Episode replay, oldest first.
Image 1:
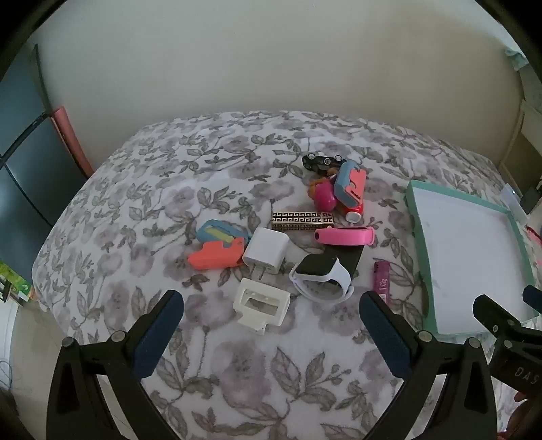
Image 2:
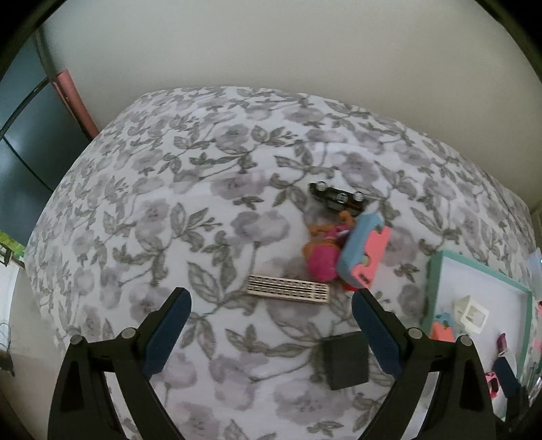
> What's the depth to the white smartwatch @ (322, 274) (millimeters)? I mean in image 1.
Estimated at 179 mm.
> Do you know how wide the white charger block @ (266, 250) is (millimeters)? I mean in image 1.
Probably around 43 mm.
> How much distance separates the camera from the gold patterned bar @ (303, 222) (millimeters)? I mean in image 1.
I'd estimate 259 mm.
